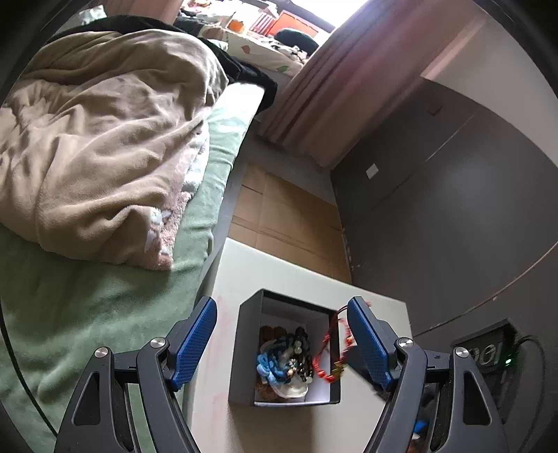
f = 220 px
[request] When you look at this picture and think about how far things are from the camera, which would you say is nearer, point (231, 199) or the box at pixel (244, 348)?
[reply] The box at pixel (244, 348)
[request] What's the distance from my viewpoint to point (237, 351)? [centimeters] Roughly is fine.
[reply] 20 centimeters
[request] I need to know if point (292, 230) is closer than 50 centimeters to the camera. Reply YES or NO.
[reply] NO
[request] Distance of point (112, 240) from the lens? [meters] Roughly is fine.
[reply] 0.17 meters
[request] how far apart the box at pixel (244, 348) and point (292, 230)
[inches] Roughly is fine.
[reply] 36 inches
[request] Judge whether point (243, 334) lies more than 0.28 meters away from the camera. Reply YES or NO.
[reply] NO
